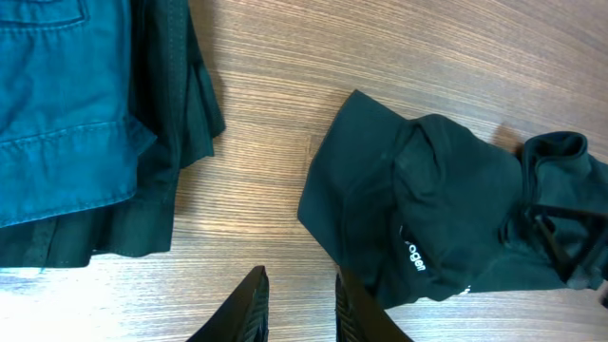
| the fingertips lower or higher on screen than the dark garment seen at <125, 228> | Lower |
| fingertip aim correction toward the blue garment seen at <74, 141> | 111 mm left; 20 mm up |
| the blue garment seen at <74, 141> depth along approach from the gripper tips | 69 mm |
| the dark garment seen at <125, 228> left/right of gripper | Left |
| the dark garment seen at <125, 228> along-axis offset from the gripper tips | 91 mm |
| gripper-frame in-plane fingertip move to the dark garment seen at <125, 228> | 115 mm left; 48 mm down |
